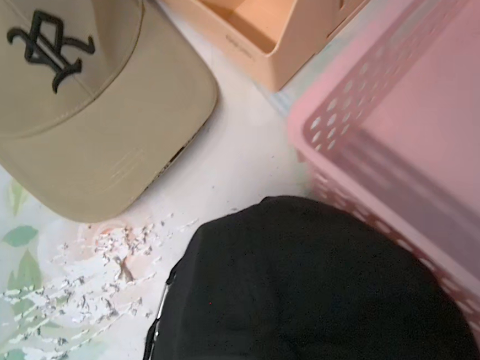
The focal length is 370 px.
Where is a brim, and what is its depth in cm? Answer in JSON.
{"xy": [86, 166], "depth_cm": 27.7}
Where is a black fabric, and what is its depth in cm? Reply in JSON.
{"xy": [303, 308], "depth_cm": 15.5}
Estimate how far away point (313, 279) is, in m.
0.165
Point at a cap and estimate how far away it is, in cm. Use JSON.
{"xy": [27, 46], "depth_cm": 24.6}
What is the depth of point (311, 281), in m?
0.164
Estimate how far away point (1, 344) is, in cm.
26.3
